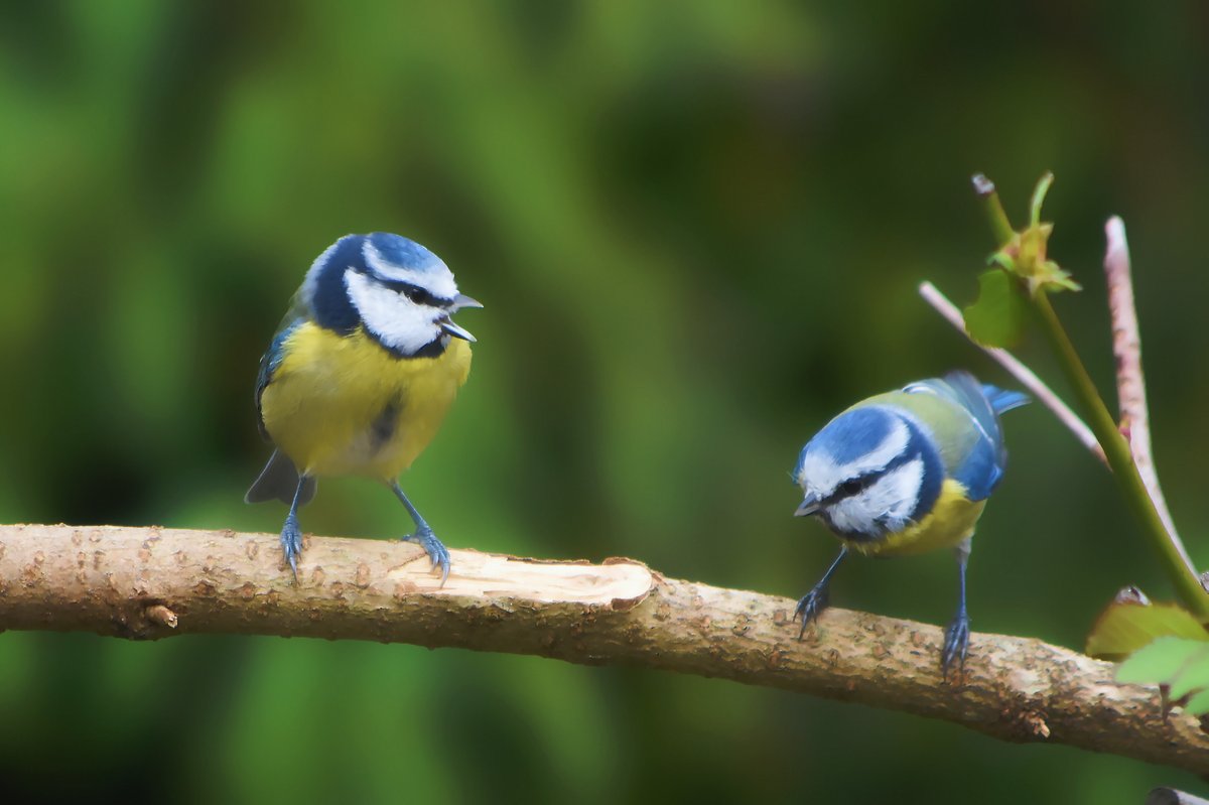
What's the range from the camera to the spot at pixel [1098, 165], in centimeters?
60.3 centimeters

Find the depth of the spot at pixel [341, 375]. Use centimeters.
43.2 centimeters

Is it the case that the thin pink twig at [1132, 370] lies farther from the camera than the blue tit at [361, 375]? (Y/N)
N

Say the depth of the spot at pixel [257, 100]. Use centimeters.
53.3 centimeters

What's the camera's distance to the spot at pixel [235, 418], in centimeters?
53.4 centimeters

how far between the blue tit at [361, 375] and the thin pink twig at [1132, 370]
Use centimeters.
16.8 centimeters

